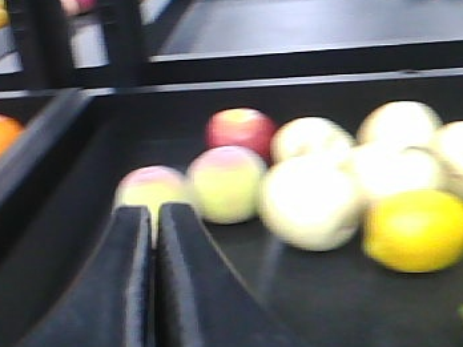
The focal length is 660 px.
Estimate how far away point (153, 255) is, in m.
0.110
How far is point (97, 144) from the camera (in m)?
0.828
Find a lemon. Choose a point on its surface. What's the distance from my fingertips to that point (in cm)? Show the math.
Where the fingertips would meet: pixel (148, 254), depth ≈ 12.0 cm
Lemon: pixel (419, 231), depth ≈ 52.7 cm
Forward = object depth − fingertip depth = 52.7 − 12.0 = 40.7 cm
Right of the fingertips ≈ 21.7 cm
Down from the fingertips ≈ 8.3 cm
Distance = √(forward² + right² + down²) = √(40.7² + 21.7² + 8.3²) = 46.9 cm
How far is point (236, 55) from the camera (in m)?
0.920
